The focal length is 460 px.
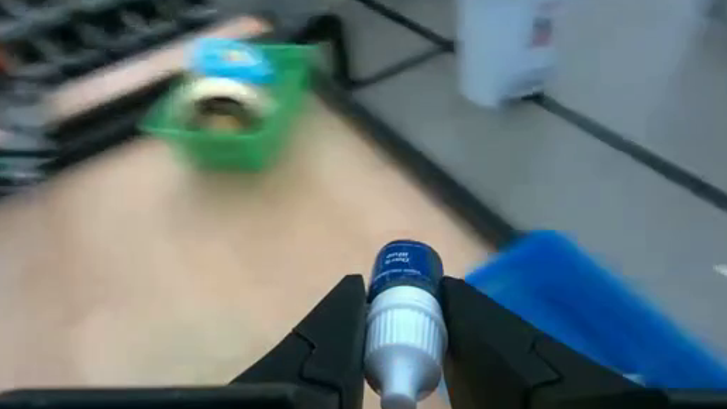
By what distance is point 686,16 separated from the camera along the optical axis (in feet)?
6.434

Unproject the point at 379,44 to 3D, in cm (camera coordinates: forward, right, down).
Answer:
(210.1, 7.3, -73.1)

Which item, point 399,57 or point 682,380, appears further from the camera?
point 399,57

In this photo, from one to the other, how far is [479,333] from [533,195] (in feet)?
4.607

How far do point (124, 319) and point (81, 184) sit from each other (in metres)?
0.187

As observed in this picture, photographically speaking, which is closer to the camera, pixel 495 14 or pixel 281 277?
pixel 281 277

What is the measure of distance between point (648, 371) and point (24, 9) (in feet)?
6.936

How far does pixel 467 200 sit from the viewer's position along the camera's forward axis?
0.368 m

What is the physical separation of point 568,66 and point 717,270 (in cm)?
97.3

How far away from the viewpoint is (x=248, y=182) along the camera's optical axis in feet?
1.372

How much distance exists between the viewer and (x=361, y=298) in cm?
9.0

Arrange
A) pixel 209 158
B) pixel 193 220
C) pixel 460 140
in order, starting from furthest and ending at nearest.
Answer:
1. pixel 460 140
2. pixel 209 158
3. pixel 193 220

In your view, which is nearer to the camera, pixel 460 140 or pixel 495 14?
pixel 495 14

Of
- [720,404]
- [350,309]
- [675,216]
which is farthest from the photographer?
[675,216]

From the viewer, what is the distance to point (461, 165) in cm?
151.4

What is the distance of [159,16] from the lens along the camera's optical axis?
6.150 feet

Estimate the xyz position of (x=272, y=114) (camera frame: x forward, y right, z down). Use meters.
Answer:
(0.392, -0.078, -0.077)

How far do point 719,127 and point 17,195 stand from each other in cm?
187.1

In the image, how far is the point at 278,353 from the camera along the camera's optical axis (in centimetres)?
6.7

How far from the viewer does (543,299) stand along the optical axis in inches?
11.70

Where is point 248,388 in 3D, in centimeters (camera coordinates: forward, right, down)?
(3.5, -0.9, 1.4)

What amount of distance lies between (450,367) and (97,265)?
373 millimetres

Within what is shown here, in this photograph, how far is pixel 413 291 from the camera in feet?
0.297
